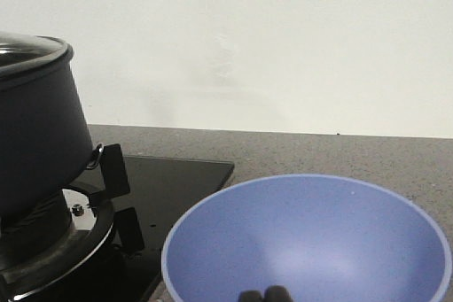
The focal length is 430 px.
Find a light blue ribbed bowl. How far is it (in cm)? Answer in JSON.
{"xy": [307, 267], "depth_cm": 29.4}
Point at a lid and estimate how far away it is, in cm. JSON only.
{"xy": [19, 52], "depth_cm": 32.8}
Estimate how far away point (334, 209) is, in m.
0.288
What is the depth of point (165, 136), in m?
0.558
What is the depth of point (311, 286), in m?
0.288
